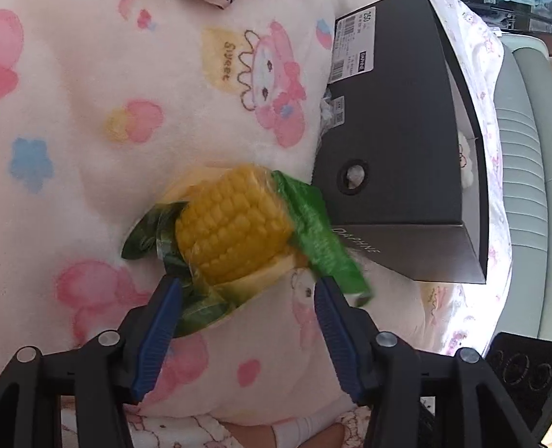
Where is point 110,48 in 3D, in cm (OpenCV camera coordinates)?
(-7.2, -7.8, 9.9)

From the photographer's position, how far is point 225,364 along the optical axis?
15.0cm

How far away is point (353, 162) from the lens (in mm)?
197

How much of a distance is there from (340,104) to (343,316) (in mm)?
182

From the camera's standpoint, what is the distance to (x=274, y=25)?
17.6 cm

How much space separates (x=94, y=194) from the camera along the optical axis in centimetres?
10.2

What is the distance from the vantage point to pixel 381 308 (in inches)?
11.63

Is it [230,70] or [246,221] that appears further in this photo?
[230,70]

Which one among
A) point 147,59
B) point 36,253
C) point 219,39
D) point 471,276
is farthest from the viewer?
point 471,276

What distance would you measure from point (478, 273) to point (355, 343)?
26.9 cm

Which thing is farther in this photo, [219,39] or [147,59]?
[219,39]

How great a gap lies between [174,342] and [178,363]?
0.012 meters

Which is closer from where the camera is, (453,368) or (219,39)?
(453,368)

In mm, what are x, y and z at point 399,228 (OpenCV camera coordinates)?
(75, 3, 169)

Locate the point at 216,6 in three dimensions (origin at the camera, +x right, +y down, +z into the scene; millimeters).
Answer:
(-32, -131, 140)

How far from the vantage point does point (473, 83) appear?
71.4 centimetres

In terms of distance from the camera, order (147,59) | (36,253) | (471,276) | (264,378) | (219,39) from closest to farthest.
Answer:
(36,253) < (147,59) < (219,39) < (264,378) < (471,276)

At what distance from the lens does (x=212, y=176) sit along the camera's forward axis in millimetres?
141

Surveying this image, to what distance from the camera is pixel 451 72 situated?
0.281m

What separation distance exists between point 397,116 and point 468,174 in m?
0.274

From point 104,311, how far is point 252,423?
16.3 centimetres

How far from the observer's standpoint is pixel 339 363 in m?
0.085

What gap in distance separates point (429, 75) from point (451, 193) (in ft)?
0.296
